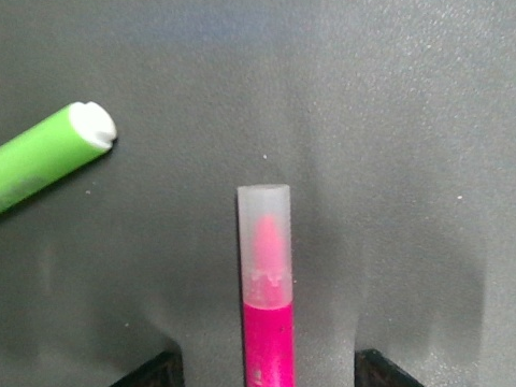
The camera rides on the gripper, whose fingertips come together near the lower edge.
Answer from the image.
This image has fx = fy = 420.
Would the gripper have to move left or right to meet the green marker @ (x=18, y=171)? Left.
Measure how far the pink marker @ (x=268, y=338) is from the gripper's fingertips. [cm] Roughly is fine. 5 centimetres.
